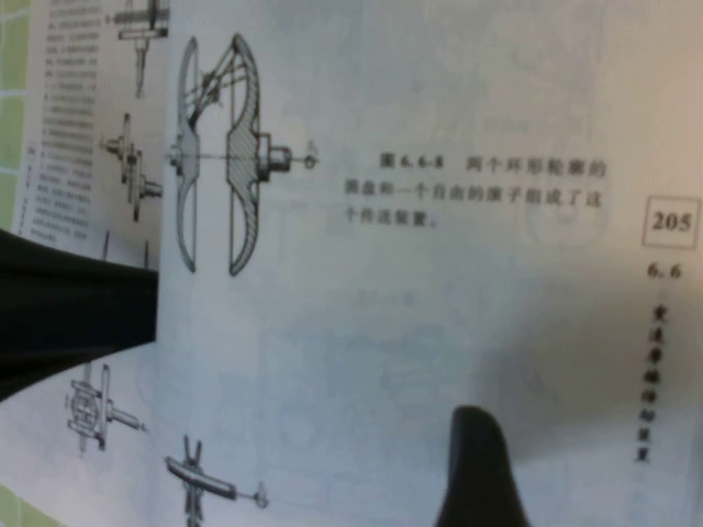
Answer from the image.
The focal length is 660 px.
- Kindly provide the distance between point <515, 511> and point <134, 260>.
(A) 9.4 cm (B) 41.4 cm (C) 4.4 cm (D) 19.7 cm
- (D) 19.7 cm
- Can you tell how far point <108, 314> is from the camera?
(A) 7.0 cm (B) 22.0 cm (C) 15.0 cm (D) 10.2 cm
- (B) 22.0 cm
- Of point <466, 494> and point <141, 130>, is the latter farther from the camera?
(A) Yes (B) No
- (A) Yes
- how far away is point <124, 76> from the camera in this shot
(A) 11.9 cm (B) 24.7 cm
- (B) 24.7 cm
